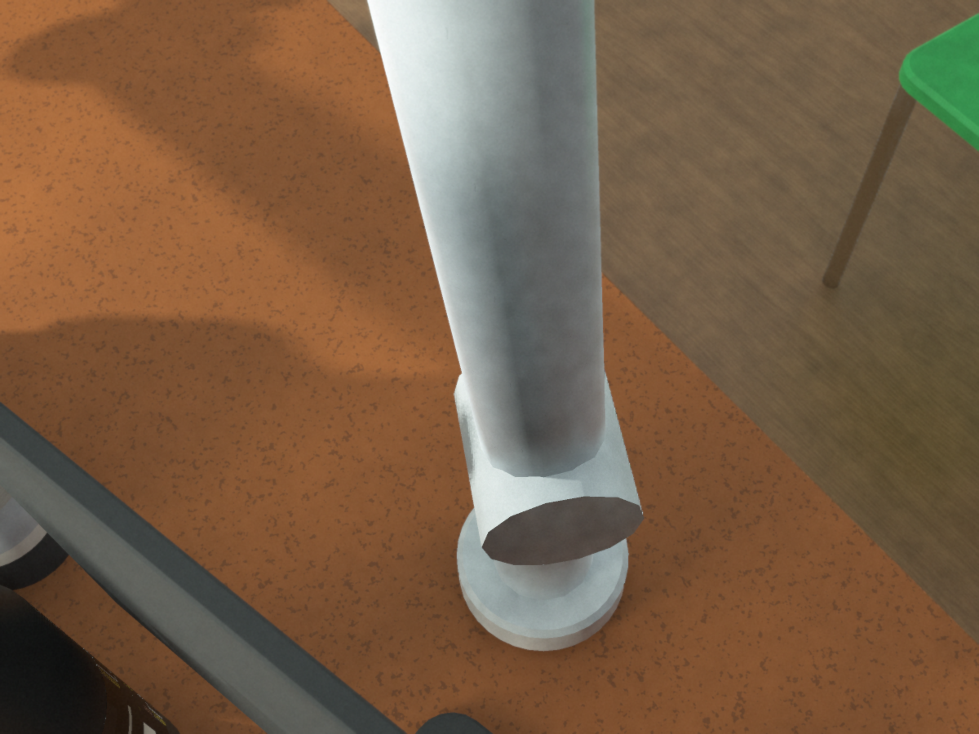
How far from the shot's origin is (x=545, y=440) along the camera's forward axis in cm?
49.5

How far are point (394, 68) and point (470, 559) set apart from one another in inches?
17.20

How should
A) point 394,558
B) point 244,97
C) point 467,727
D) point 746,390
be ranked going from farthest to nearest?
point 746,390, point 244,97, point 394,558, point 467,727

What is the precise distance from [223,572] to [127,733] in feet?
0.587

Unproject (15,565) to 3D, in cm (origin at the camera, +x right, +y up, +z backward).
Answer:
(-30.8, -12.9, -70.8)

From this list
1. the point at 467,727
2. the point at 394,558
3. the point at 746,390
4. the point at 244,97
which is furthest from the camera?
the point at 746,390

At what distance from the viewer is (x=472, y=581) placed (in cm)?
69.1

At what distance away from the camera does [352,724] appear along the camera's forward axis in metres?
0.243

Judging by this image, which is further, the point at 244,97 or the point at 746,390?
the point at 746,390

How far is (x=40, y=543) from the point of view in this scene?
0.711 meters

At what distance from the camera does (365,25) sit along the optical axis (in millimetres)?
2094

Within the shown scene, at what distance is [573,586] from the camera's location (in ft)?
2.240

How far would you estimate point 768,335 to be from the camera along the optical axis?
170.5cm

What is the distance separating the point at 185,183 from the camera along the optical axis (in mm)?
916

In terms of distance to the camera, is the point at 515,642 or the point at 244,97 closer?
the point at 515,642

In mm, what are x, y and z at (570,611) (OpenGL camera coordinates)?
(51, -153, -680)

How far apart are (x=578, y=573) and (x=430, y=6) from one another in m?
0.450

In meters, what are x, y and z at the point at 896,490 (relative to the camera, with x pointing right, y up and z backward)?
(0.585, -0.178, -1.563)

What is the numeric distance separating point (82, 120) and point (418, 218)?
322mm

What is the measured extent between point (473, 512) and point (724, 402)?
8.23 inches

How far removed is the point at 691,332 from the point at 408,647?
43.22 inches

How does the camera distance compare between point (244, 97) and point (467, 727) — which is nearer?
point (467, 727)

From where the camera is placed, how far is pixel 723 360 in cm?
168.4
